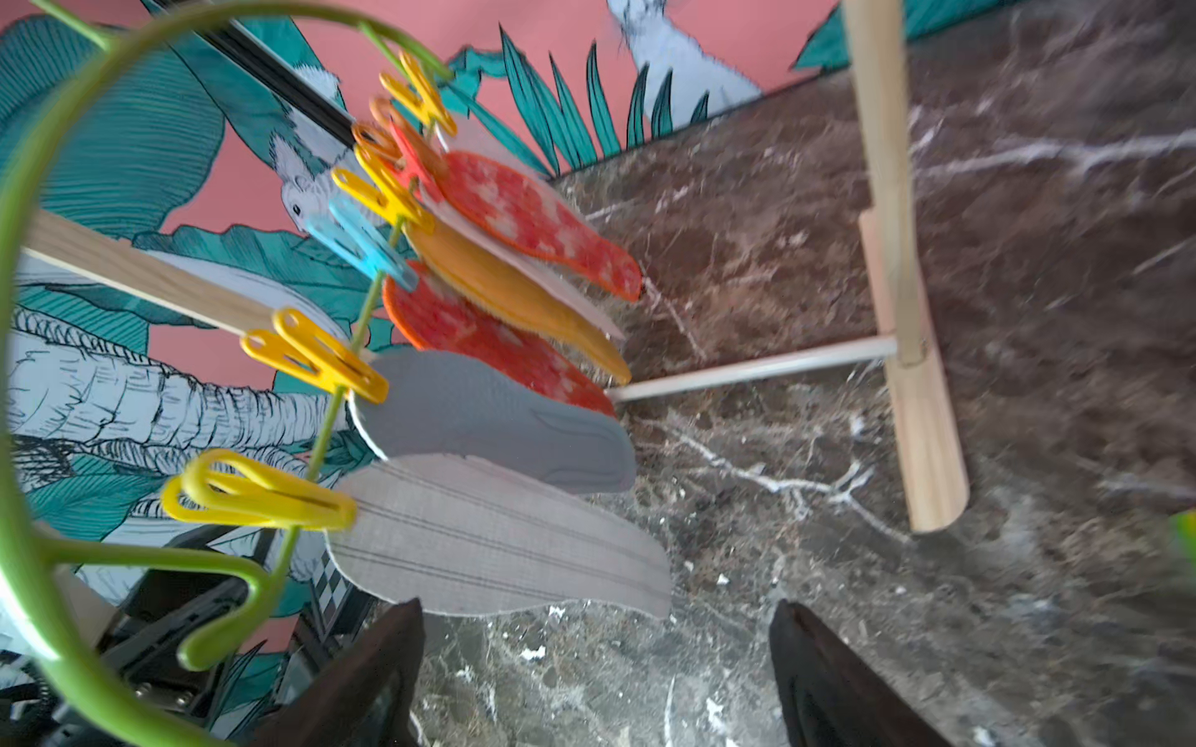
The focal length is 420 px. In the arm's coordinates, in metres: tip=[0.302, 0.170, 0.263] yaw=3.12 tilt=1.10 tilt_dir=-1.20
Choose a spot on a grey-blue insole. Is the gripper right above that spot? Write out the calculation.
Grey-blue insole: pixel (455, 408)
Where the gripper would land: (826, 630)
Error right in the picture ≈ -0.130 m
Error up in the picture ≈ 0.101 m
Picture right, in the arm's axes = (cos(yaw), sin(yaw)) = (cos(3.12), sin(3.12)) = (-1.000, 0.022)
Picture up, in the arm's axes = (-sin(yaw), cos(yaw)) = (-0.022, -1.000)
Move = error right × picture right + error up × picture up = -0.130 × (-1.000, 0.022) + 0.101 × (-0.022, -1.000) = (0.128, -0.104) m
New position = tip + move = (0.302, 0.170) + (0.128, -0.104) = (0.430, 0.066) m
Length of the move = √(0.128² + (-0.104)²) = 0.165 m
Lined up (within 0.02 m)? 0.165 ≥ 0.02, so no
